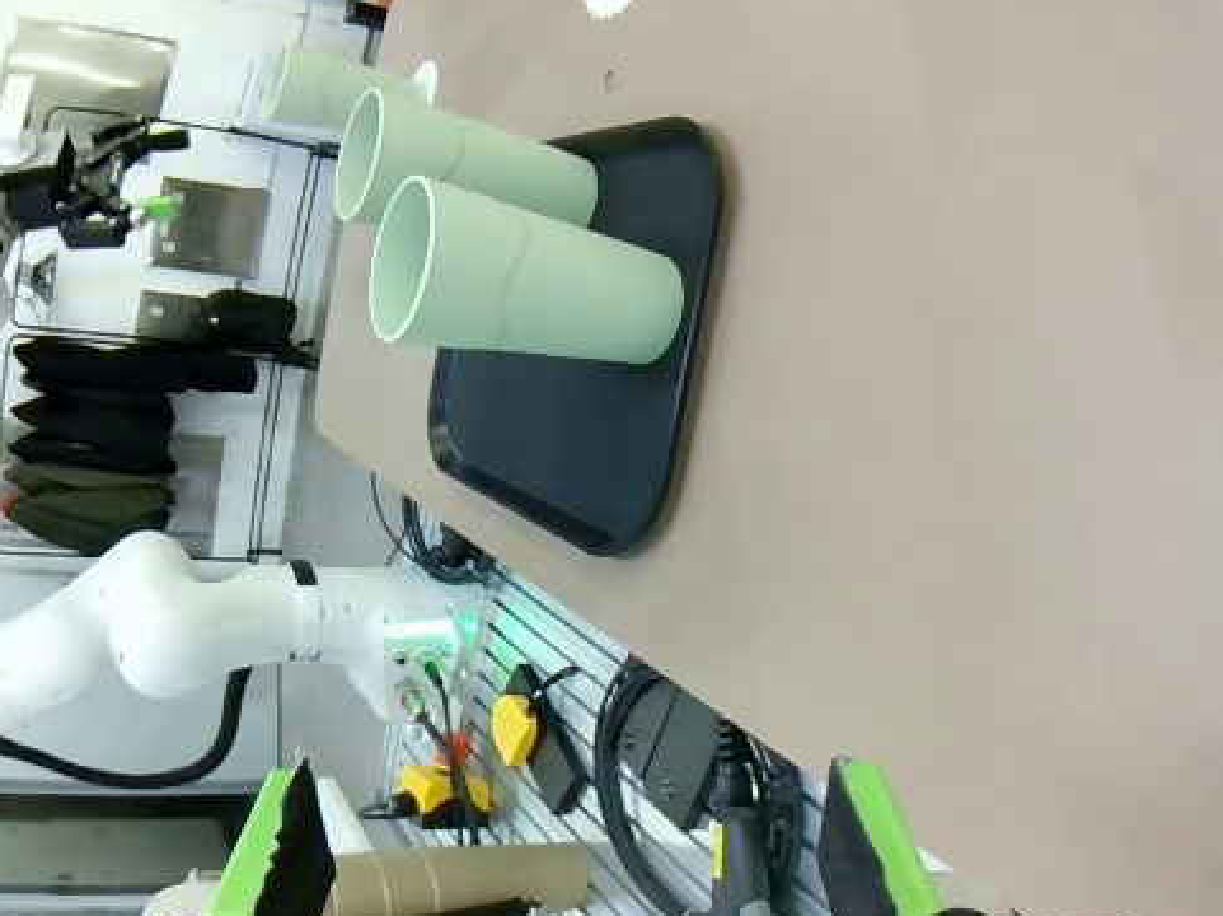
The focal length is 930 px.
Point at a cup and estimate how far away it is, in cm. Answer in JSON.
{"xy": [476, 270], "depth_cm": 43.1}
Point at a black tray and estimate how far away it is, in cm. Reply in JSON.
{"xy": [565, 438], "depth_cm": 61.0}
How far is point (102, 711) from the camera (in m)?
4.331
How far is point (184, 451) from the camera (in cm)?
413.0
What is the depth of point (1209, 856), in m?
0.241
